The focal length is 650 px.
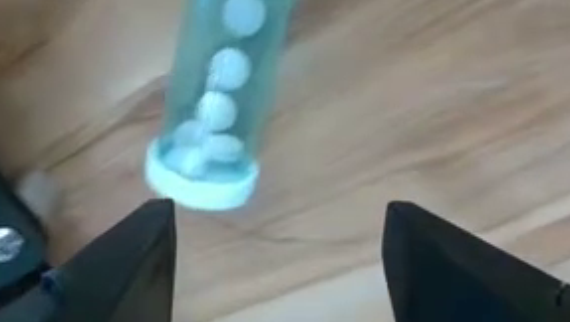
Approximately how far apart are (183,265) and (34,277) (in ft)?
0.146

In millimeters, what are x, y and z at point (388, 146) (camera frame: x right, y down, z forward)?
(27, -4, 171)

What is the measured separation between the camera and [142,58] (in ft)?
0.526

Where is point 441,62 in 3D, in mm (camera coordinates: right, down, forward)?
(38, -24, 159)

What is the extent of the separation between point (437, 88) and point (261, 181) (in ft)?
0.173

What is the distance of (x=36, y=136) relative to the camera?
0.172 m

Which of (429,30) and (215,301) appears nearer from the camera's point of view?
(429,30)

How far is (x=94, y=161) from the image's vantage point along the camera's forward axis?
0.176 metres

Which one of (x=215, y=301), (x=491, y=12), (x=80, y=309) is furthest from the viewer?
(x=215, y=301)

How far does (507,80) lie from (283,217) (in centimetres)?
6.9

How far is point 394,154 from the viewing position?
0.173 metres

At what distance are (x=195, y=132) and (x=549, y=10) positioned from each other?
0.286 ft

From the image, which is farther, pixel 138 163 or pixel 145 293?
pixel 138 163

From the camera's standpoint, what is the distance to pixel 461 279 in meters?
0.081

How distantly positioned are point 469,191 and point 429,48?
43 millimetres

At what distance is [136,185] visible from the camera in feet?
0.591

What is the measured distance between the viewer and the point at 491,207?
180mm

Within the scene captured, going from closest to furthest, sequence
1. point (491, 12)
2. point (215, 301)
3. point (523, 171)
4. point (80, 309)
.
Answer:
point (80, 309), point (491, 12), point (523, 171), point (215, 301)

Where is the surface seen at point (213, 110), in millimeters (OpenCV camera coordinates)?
(-17, -12, 154)

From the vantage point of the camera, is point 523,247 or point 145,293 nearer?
point 145,293

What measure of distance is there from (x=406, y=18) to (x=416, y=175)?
0.044 metres

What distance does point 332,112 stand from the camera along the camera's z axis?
0.167 metres

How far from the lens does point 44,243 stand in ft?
0.532
